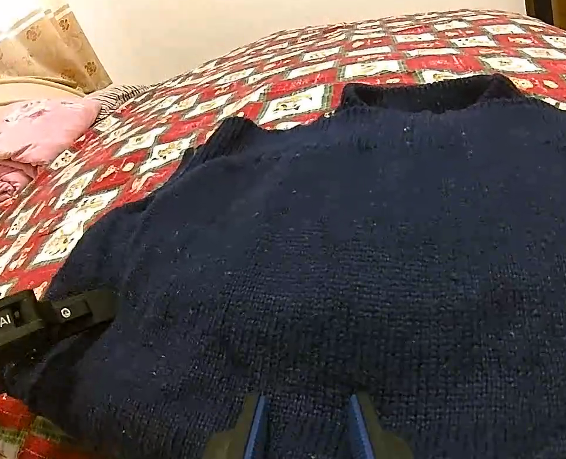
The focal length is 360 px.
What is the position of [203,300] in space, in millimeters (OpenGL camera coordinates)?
(-32, -28, -143)

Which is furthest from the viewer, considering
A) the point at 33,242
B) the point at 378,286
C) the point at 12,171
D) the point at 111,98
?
the point at 111,98

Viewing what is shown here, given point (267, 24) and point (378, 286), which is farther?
point (267, 24)

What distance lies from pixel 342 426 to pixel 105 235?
7.02 inches

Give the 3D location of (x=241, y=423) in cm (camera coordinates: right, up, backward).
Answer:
(-1.2, -5.1, -8.6)

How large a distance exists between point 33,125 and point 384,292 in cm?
123.3

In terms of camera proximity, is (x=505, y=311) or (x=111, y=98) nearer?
(x=505, y=311)

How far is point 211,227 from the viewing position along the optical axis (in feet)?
0.59

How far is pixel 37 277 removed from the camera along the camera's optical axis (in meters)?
0.33

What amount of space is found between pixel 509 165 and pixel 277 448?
16.5 cm

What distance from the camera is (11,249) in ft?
1.55

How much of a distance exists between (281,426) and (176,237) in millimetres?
115

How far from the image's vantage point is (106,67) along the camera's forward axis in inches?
69.62

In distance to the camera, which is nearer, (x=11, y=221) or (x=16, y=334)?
(x=16, y=334)

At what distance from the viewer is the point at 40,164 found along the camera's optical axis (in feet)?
2.83

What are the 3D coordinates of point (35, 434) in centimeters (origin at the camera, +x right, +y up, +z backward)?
(-15.7, -11.4, -15.7)

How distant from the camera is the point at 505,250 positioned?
0.12m

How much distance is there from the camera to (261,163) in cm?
21.8

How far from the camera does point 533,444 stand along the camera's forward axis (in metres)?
0.07

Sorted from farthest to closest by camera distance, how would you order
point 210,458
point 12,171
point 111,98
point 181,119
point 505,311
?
point 111,98
point 12,171
point 181,119
point 505,311
point 210,458

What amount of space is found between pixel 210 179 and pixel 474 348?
173 mm

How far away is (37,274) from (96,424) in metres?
0.29

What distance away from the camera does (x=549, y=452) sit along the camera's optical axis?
0.06 meters
